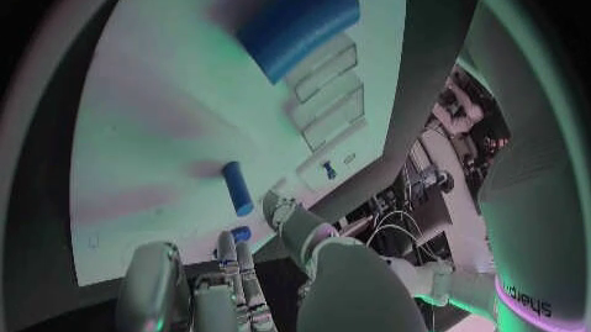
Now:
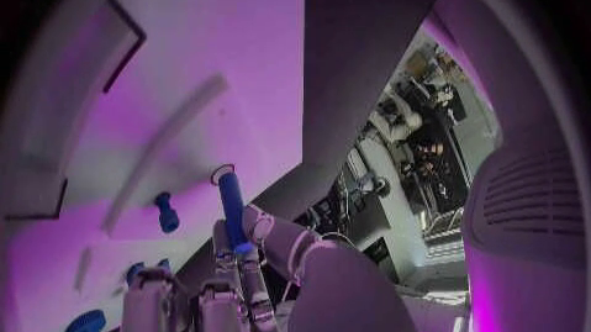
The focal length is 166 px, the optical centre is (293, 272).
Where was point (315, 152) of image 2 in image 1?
[390, 149]
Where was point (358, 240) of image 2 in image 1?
[419, 231]
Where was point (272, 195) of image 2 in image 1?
[360, 176]
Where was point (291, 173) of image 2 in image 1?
[374, 163]
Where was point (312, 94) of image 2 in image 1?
[393, 121]
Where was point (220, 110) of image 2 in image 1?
[360, 131]
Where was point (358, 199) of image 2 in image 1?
[420, 191]
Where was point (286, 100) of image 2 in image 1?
[382, 125]
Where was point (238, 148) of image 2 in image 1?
[359, 147]
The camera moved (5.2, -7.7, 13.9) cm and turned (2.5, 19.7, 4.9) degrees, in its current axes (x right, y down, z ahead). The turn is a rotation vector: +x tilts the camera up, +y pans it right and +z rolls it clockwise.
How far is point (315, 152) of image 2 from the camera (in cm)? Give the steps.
Same point in image 1: (390, 149)
Lens distortion: too large to triangulate
Depth by eye ≈ 22.2 cm
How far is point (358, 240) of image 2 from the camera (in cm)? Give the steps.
Same point in image 1: (419, 231)
Lens distortion: too large to triangulate
Depth by eye ≈ 145.3 cm
